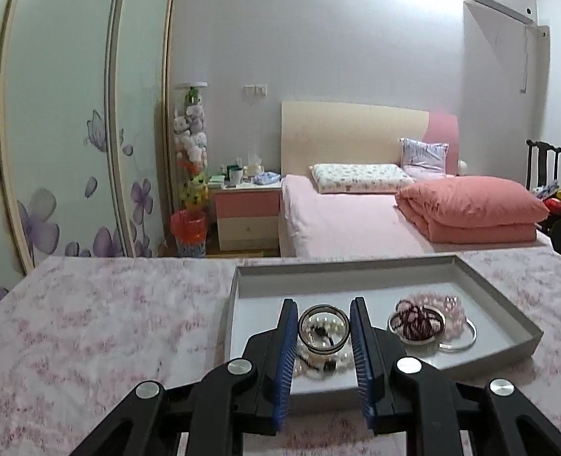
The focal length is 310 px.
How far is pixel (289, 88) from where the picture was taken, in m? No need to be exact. about 2.10m
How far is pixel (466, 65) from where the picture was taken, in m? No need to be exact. about 2.03m
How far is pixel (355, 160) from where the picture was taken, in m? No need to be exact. about 2.23m
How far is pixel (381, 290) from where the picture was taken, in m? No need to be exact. about 0.39m
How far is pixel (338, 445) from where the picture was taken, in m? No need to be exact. about 0.19m
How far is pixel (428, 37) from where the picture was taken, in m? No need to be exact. about 1.95m
